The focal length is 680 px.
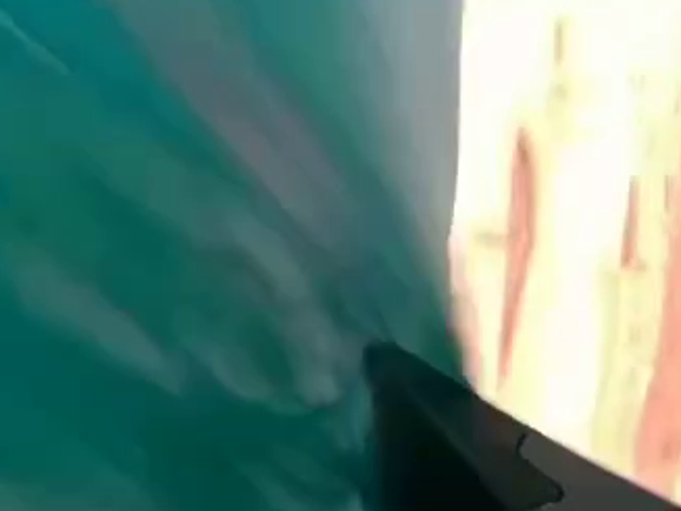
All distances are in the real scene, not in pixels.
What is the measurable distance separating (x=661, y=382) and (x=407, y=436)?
206 millimetres

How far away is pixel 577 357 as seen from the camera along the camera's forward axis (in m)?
0.263

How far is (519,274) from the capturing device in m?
0.271

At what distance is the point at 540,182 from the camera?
0.280 metres

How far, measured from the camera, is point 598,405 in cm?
25.9

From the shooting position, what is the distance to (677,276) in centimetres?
27.1

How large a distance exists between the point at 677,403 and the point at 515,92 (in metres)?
0.134

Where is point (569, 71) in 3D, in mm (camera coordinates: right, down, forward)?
(93, -76, 293)

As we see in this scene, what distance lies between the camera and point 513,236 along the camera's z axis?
0.275 meters

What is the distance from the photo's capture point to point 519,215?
27.7 centimetres

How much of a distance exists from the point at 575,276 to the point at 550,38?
103mm

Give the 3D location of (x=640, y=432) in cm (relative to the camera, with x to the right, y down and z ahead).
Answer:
(10.6, 6.3, 25.6)

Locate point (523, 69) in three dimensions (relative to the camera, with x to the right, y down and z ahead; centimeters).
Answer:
(7.5, -7.8, 29.4)

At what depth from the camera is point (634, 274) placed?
0.889ft

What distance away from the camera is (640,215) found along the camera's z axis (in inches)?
10.89

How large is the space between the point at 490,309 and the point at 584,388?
43 mm
